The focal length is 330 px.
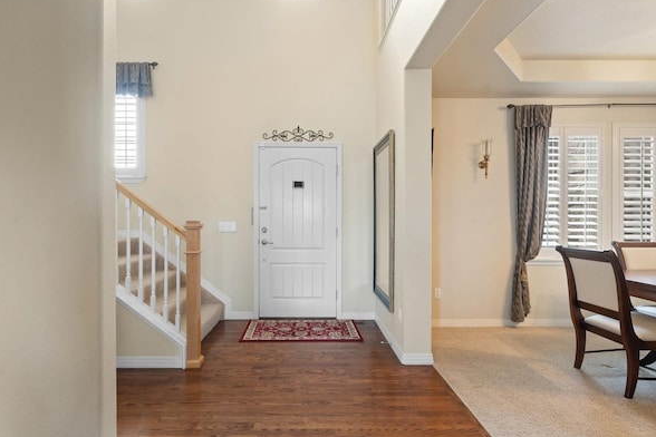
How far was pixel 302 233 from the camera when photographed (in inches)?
165

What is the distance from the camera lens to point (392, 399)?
2317 millimetres

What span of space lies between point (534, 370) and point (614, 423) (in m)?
0.71

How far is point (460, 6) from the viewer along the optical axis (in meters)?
1.94

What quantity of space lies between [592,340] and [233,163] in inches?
175

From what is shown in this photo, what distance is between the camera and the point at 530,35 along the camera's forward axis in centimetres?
320

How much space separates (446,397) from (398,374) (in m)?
0.44

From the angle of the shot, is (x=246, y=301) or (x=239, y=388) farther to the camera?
(x=246, y=301)

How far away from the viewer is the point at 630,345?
2.39 m

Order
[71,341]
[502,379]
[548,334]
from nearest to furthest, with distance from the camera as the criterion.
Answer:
[71,341] < [502,379] < [548,334]

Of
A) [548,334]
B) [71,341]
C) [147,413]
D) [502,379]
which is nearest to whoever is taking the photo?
[71,341]

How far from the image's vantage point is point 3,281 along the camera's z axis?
1.06 metres

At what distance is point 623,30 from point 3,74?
14.8ft

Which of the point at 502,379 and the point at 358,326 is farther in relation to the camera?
the point at 358,326

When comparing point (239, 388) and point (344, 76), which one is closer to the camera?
point (239, 388)

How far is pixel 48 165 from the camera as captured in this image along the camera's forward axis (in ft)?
4.06

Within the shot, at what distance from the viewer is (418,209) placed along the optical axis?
289 cm

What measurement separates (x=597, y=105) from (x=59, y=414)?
5.44 m

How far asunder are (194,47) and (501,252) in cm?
447

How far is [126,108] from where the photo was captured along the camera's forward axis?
13.5 ft

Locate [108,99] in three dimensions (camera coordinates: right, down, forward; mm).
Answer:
(-1035, -560, 1551)

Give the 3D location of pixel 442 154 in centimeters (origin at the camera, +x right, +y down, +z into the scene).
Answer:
(135, -76, 401)

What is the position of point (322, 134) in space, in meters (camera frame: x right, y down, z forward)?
(-0.07, -1.06, 4.21)
